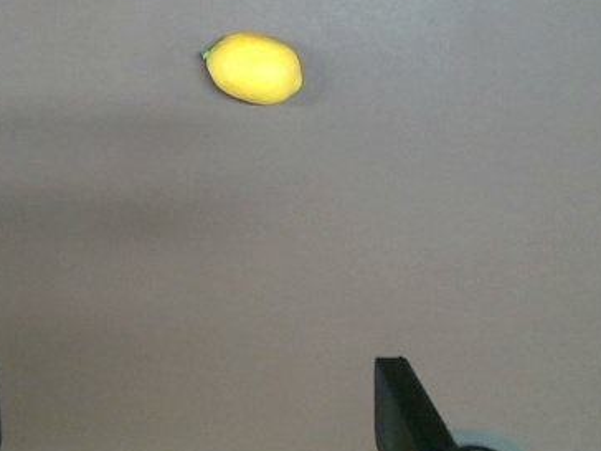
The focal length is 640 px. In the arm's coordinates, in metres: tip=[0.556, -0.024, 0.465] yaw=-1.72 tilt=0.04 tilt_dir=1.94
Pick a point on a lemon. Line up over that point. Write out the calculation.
Lemon: at (253, 66)
Spot straight below the gripper: (231, 131)
Error right in the picture ≈ 0.022 m
Error up in the picture ≈ 0.063 m
Picture right, in the arm's axes = (cos(yaw), sin(yaw)) = (cos(-1.72), sin(-1.72)) = (-0.149, -0.989)
Picture up, in the arm's axes = (-sin(yaw), cos(yaw)) = (0.989, -0.149)
Move = error right × picture right + error up × picture up = 0.022 × (-0.149, -0.989) + 0.063 × (0.989, -0.149) = (0.059, -0.031) m
Goal = tip + move = (0.556, -0.024) + (0.059, -0.031) = (0.615, -0.055) m
Distance to move = √(0.059² + (-0.031)²) = 0.067 m
Lined up to begin with (within 0.02 m)? 0.067 ≥ 0.02, so no
